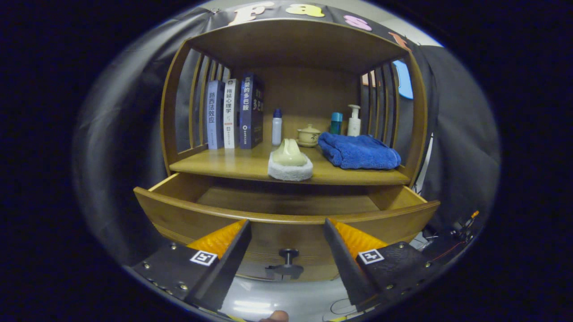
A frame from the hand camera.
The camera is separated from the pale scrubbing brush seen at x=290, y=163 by 22.0cm.
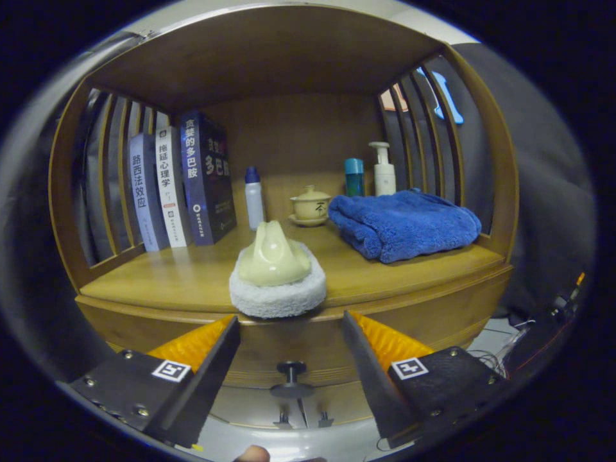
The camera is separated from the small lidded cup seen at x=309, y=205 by 36.6cm.
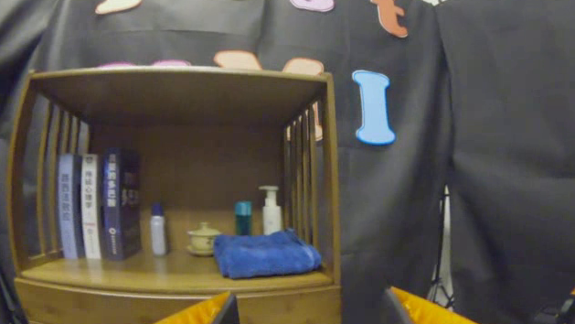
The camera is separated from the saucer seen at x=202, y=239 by 60.4cm.
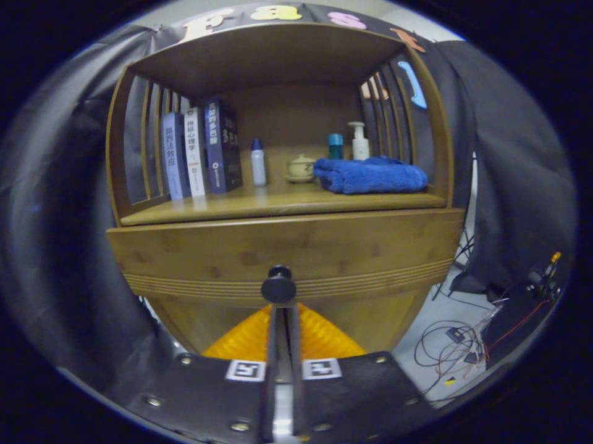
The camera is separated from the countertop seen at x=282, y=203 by 25.7cm.
